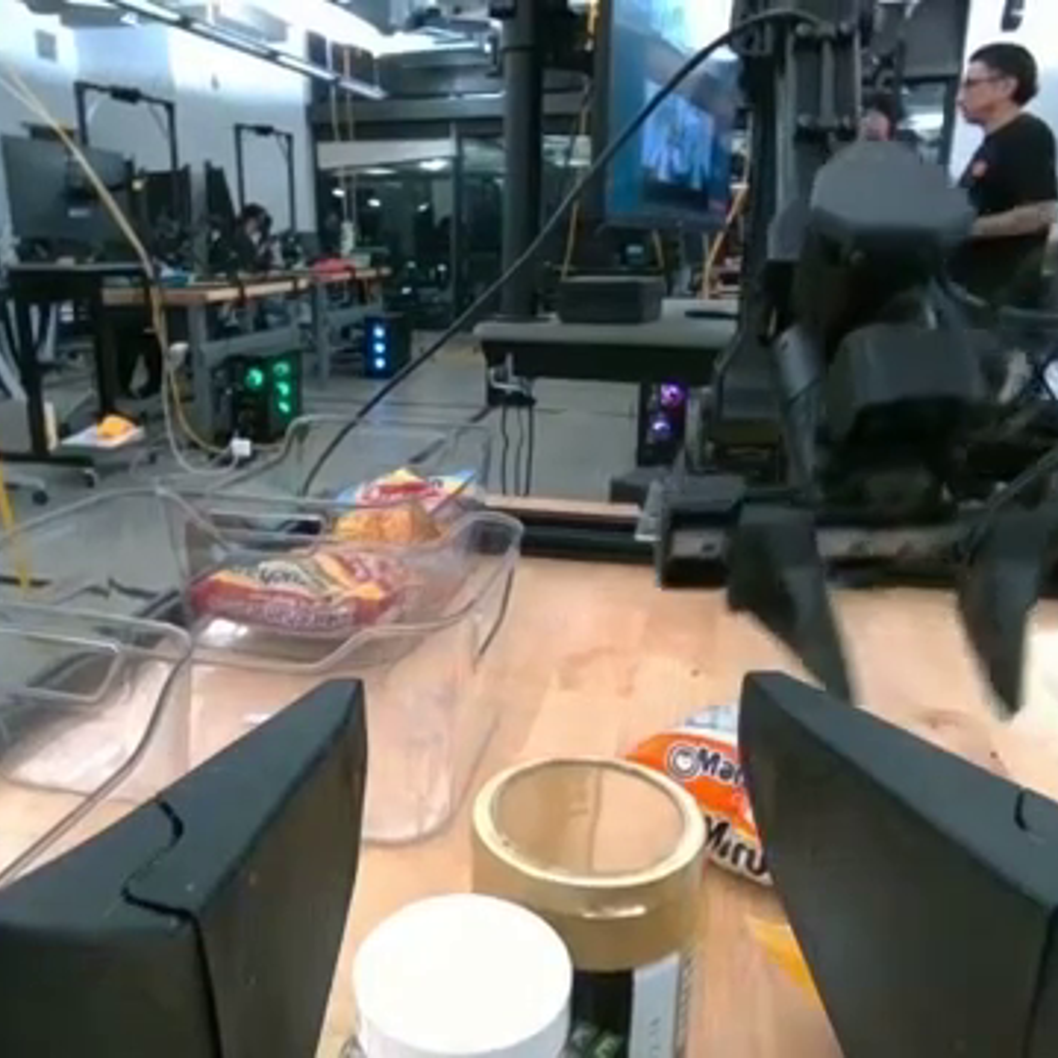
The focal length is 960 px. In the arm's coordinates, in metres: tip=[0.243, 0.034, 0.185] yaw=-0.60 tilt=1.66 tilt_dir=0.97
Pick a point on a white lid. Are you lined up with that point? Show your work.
White lid: pixel (459, 968)
Going straight down, the gripper lands: below the image
Offset right in the image ≈ -0.010 m
Offset up in the image ≈ 0.060 m
Image right, in the arm's axes = (cos(yaw), sin(yaw)) = (cos(-0.60), sin(-0.60)) = (0.825, -0.565)
Image up, in the arm's axes = (-sin(yaw), cos(yaw)) = (0.565, 0.825)
Move = offset right · image right + offset up · image up = -0.010 · (0.825, -0.565) + 0.060 · (0.565, 0.825) = (0.026, 0.055) m
Target = tip + move = (0.243, 0.034) + (0.026, 0.055) = (0.269, 0.089) m
Length of the move = √(0.026² + 0.055²) = 0.061 m
Lined up (within 0.02 m)? 0.061 ≥ 0.02, so no
